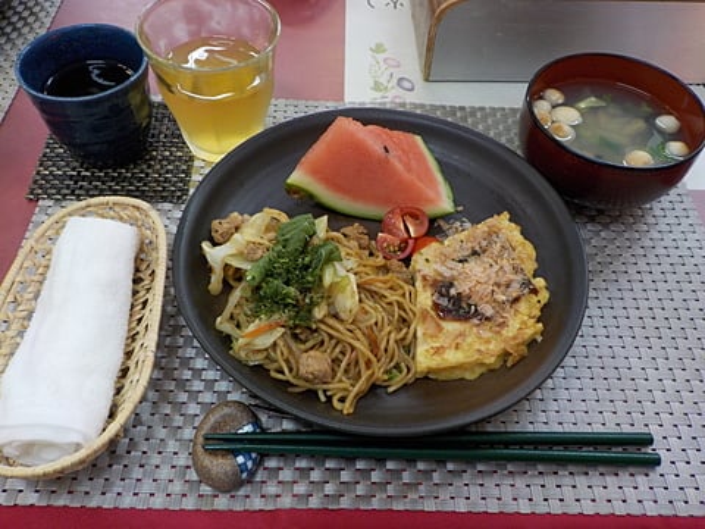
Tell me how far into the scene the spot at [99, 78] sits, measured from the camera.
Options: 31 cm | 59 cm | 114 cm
59 cm
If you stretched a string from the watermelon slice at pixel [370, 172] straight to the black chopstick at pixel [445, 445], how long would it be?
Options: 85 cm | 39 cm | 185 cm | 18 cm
18 cm
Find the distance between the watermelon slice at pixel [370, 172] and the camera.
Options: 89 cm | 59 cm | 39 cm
59 cm
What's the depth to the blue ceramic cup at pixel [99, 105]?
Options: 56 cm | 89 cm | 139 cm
56 cm
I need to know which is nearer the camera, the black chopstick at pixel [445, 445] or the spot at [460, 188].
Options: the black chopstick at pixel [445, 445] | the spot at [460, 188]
the black chopstick at pixel [445, 445]
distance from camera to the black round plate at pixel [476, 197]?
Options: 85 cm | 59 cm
59 cm
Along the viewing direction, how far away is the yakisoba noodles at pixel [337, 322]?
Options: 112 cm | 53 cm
53 cm
